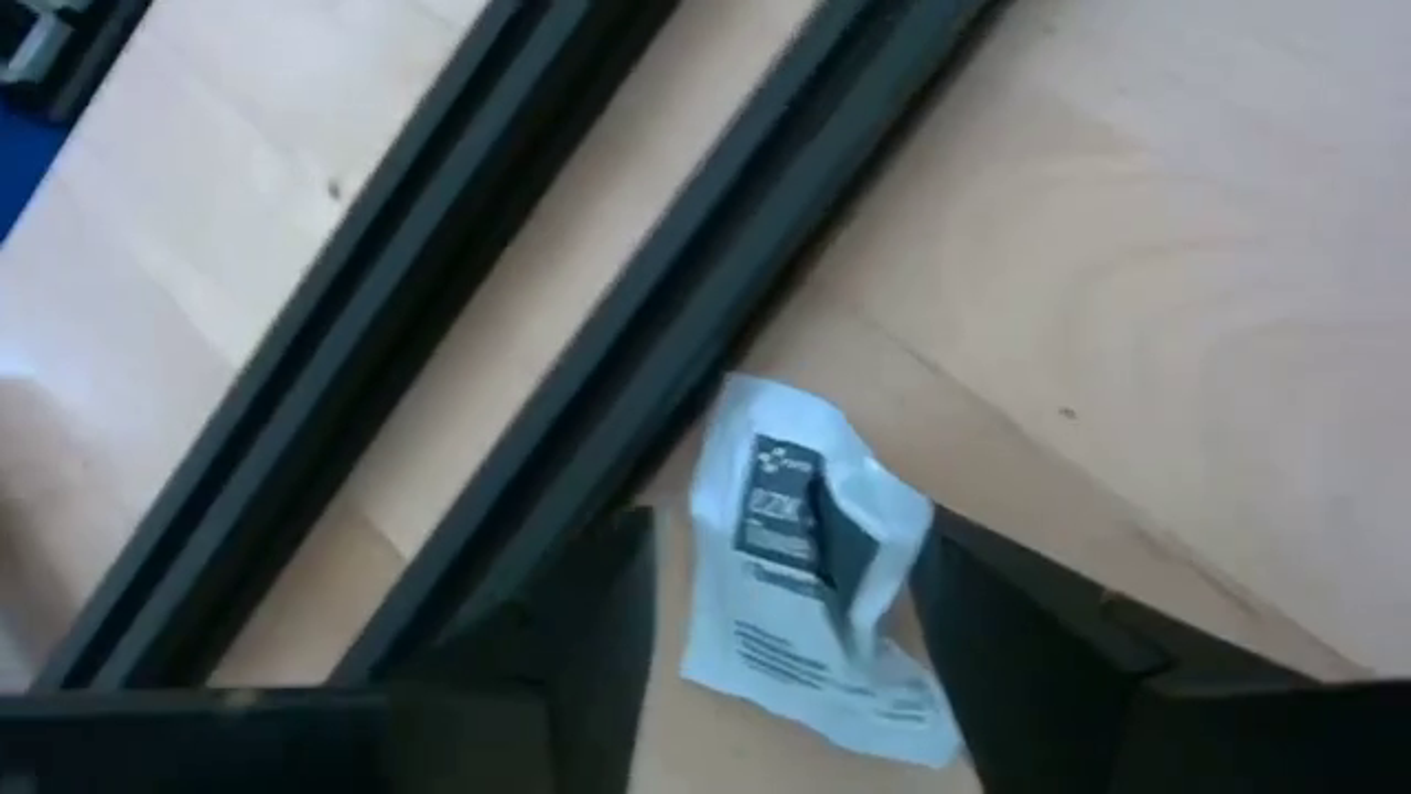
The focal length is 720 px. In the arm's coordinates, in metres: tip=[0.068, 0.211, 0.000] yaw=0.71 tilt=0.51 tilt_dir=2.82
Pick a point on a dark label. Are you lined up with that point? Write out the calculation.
Dark label: pixel (799, 561)
Where the gripper would land: (781, 527)
Error right in the image: about 0.003 m
Error up in the image: about -0.005 m
Image right, in the arm's axes = (cos(yaw), sin(yaw)) = (cos(0.71), sin(0.71)) = (0.758, 0.652)
Image up, in the arm's axes = (-sin(yaw), cos(yaw)) = (-0.652, 0.758)
Move = error right * image right + error up * image up = 0.003 * (0.758, 0.652) + (-0.005) * (-0.652, 0.758) = (0.006, -0.002) m
Target = tip + move = (0.068, 0.211) + (0.006, -0.002) = (0.074, 0.209) m
Distance to move = sqrt(0.006^2 + (-0.002)^2) = 0.006 m
Lined up (within 0.02 m)? 0.006 < 0.02, so yes
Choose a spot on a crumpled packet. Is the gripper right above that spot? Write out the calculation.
Crumpled packet: pixel (885, 530)
Where the gripper would land: (781, 527)
Error right in the image: about 0.017 m
Error up in the image: about 0.000 m
Image right, in the arm's axes = (cos(yaw), sin(yaw)) = (cos(0.71), sin(0.71)) = (0.758, 0.652)
Image up, in the arm's axes = (-sin(yaw), cos(yaw)) = (-0.652, 0.758)
Move = error right * image right + error up * image up = 0.017 * (0.758, 0.652) + 0.000 * (-0.652, 0.758) = (0.013, 0.011) m
Target = tip + move = (0.068, 0.211) + (0.013, 0.011) = (0.081, 0.222) m
Distance to move = sqrt(0.013^2 + 0.011^2) = 0.017 m
Lined up (within 0.02 m)? 0.017 < 0.02, so yes
